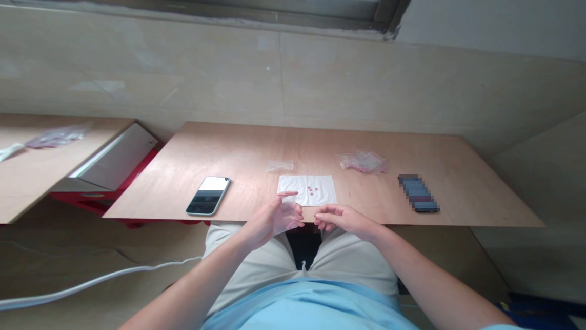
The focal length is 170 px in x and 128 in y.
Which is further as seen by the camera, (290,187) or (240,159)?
(240,159)

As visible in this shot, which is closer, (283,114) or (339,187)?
(339,187)

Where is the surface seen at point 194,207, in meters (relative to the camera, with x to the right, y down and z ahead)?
(-0.255, 0.150, 0.463)

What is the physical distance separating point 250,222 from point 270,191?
0.666 feet

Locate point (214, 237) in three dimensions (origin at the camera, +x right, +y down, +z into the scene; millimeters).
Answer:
(-198, 243, 434)

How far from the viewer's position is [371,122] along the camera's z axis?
67.7cm

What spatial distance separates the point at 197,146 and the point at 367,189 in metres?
0.624

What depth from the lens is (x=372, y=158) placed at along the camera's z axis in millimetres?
585

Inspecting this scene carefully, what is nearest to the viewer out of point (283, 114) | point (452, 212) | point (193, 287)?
point (193, 287)

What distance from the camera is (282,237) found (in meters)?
0.510

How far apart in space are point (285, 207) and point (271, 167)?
0.246 meters

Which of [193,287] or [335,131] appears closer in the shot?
[193,287]

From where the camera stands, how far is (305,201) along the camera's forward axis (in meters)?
0.476

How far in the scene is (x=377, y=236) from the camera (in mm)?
279

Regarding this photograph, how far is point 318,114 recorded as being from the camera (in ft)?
2.193

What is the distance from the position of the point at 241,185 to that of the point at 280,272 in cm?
31.5

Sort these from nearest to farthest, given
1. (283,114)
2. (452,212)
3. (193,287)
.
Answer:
1. (193,287)
2. (452,212)
3. (283,114)

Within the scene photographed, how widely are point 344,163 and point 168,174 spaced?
56.2 cm

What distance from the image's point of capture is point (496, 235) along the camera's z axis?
729mm

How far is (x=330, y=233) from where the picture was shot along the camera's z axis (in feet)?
1.600

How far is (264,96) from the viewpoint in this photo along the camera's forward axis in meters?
0.638

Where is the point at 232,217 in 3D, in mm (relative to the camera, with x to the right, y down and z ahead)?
(-158, 185, 451)

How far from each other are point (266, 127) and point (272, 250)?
0.602 metres
